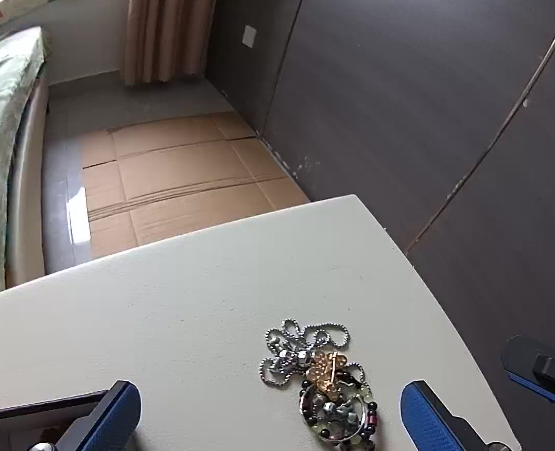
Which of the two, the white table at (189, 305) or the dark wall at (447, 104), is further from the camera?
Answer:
the dark wall
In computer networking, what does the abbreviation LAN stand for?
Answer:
Local area network
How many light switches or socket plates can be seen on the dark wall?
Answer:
There is one plate on the dark wall.
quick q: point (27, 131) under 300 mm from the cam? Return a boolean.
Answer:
false
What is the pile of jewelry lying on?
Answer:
The jewelry is lying on a white tabletop.
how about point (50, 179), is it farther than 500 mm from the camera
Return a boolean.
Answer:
true
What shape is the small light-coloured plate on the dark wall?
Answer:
The plate is roughly square.
